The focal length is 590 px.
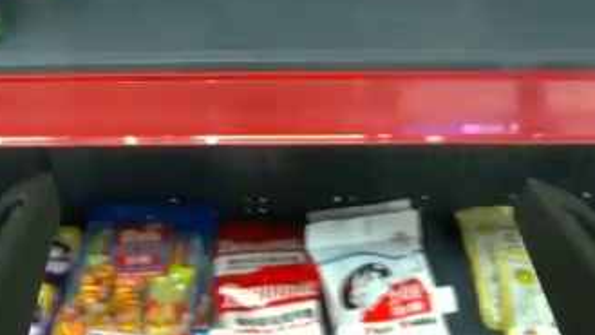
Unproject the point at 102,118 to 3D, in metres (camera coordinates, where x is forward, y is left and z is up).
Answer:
(0.319, 0.106, 0.026)

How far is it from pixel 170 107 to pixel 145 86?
1.7 cm

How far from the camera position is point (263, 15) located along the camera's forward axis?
1.215ft

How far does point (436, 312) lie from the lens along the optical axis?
65.5cm

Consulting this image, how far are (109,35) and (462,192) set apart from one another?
1.868 ft

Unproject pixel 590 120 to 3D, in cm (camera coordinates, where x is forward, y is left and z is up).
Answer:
(34.4, -16.1, 2.5)

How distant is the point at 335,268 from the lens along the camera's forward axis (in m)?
0.671

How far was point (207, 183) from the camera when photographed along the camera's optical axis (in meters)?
0.757

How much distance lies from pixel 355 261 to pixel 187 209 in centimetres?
22.6

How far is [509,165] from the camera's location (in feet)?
2.556

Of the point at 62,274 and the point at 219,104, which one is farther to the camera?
the point at 62,274

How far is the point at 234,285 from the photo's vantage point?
25.90 inches

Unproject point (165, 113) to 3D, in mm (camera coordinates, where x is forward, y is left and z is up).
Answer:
(321, 72, 29)

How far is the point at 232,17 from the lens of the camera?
369 millimetres

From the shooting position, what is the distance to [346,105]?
0.330 meters

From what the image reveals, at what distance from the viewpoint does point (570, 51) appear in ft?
1.138

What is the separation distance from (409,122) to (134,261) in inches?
17.37

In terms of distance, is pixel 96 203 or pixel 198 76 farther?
pixel 96 203

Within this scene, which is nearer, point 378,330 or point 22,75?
point 22,75

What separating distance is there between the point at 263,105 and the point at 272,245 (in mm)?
420

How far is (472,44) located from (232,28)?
13.7cm
